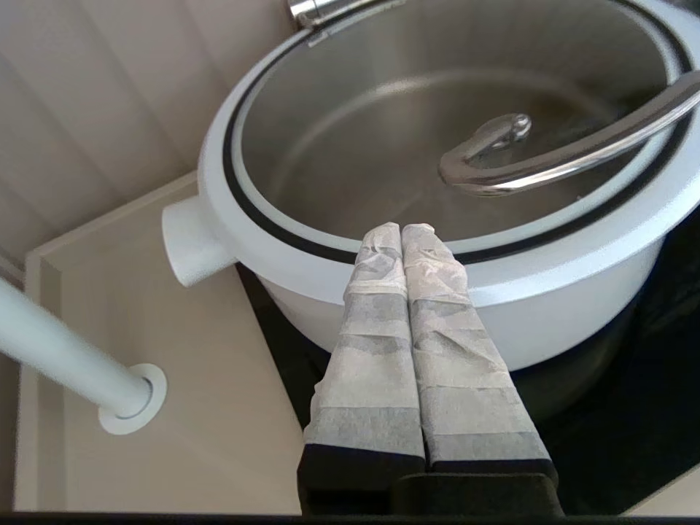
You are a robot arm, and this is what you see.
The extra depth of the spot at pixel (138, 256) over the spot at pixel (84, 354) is 16 cm.
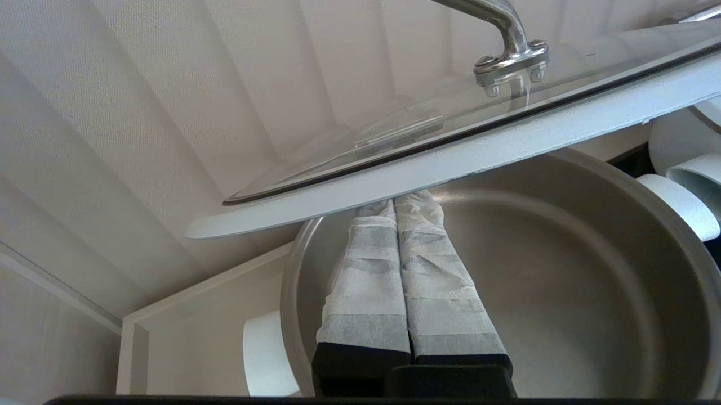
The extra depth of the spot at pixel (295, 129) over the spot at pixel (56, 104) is 10 cm.
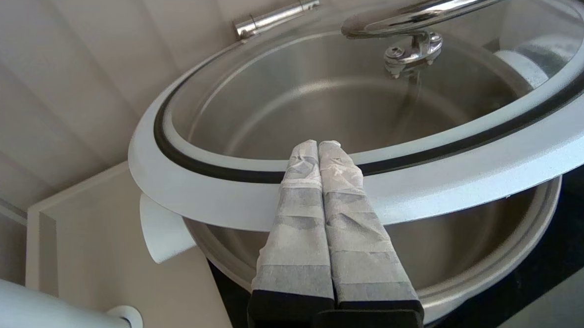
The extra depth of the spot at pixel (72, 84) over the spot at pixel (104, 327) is 6 cm.
